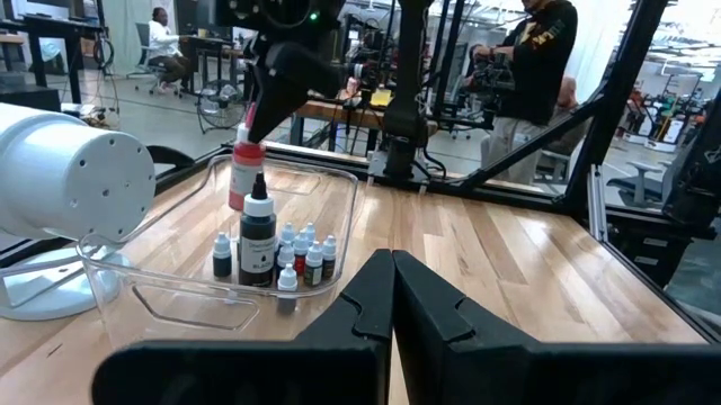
For this image, determine the depth of the table seen at 484,259. Report lengths in cm. 53.9cm.
Looking at this photo, what's the depth of the taller black bottle seen at 258,234? Report lengths in cm. 36.4cm.
Pick the nearer of the spot at 352,228 and the spot at 83,372. The spot at 83,372.
Does the spot at 63,214 or the spot at 272,241 sit farther from the camera? The spot at 272,241.
the depth at the spot at 595,326? Report lengths in cm. 42.0cm.
What's the camera's distance to the spot at 420,287? Report lengths in cm. 7.9cm.
Give the 3D distance separating the spot at 63,214 and the taller black bottle seen at 258,234. Report lengths in cm. 15.4cm.
